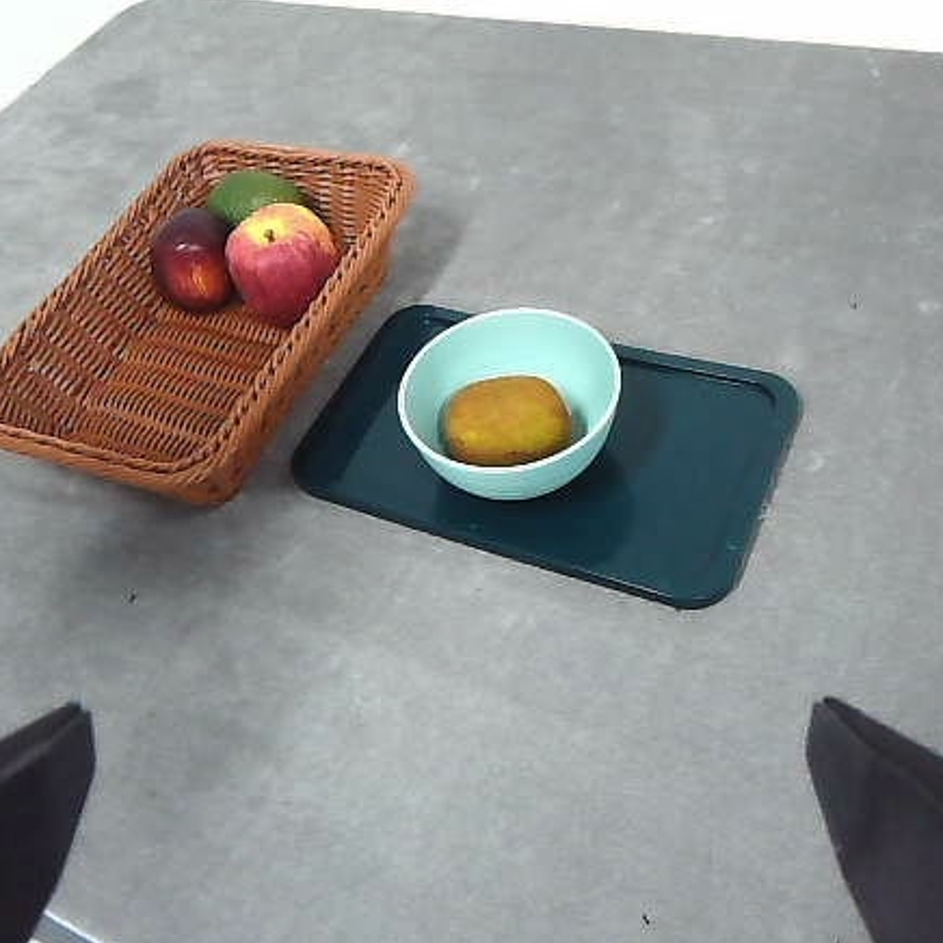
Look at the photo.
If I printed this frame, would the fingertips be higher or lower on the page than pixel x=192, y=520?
lower
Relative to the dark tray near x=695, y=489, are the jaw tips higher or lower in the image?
lower
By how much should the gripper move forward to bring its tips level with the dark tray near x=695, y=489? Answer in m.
around 0.390 metres
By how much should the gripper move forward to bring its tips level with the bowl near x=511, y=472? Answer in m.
around 0.361 metres
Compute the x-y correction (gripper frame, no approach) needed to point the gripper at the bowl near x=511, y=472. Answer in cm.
right by 3.1 centimetres and down by 9.4 centimetres
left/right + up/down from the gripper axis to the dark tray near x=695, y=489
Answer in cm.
right by 13.3 centimetres and down by 11.5 centimetres
